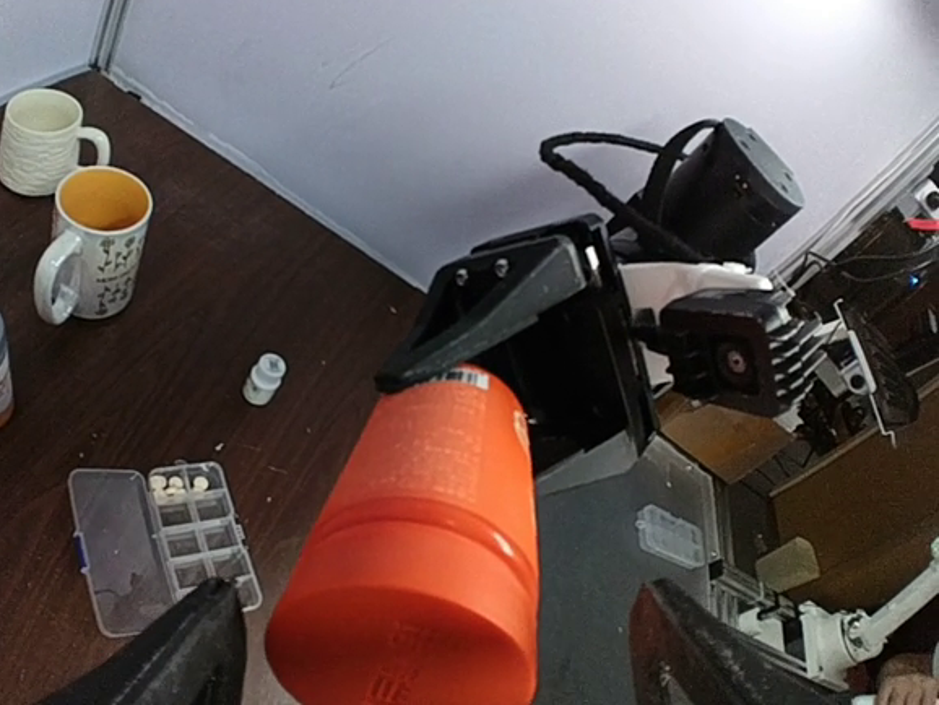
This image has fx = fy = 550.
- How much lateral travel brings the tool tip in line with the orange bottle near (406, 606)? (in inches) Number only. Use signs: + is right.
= -0.2
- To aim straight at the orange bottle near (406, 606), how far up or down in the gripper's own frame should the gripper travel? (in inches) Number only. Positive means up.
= 0.5
